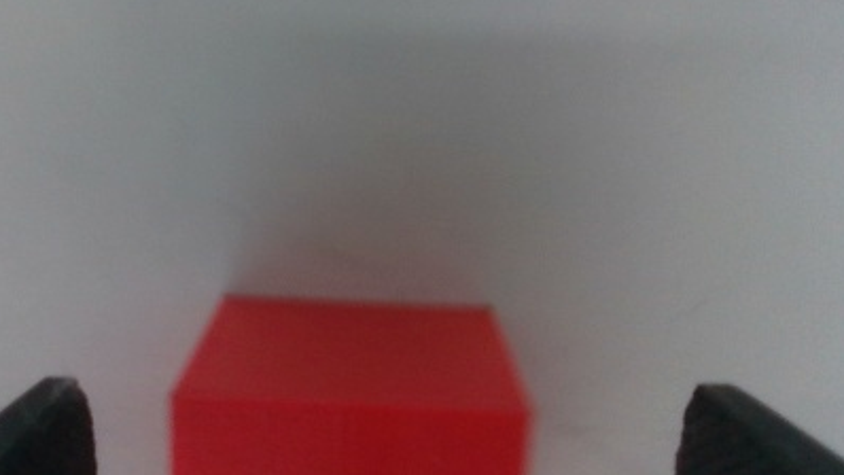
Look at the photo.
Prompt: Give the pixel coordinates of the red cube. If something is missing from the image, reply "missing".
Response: x=348, y=431

